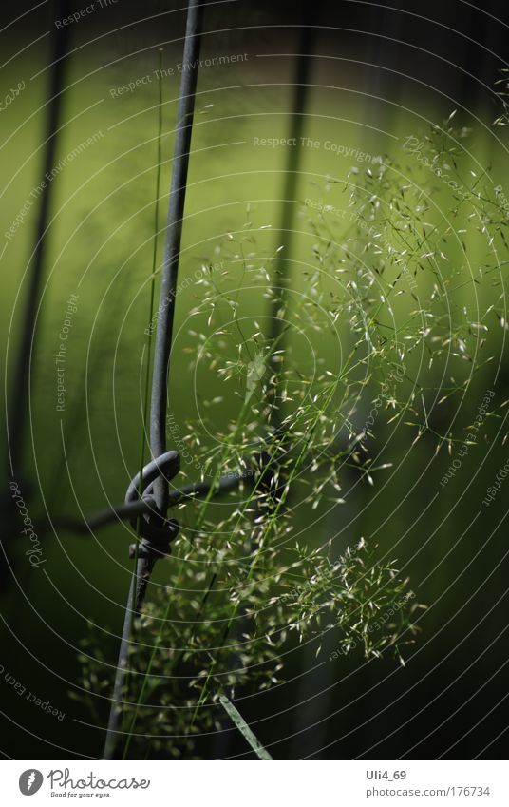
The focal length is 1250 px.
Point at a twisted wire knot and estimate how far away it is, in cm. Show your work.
Position in the image: (153, 515)
Endpoints: (150, 557), (157, 457)
Size in the image = √((157 - 150)² + (557 - 457)²) = 100 px
Real size ≈ 1.7 cm
Depth = focal length × real size / size in the image = 1250 × 1.7 / 100 = 21.2 cm
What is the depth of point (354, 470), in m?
0.237
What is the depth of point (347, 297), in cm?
22.1
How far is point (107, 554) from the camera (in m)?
0.219
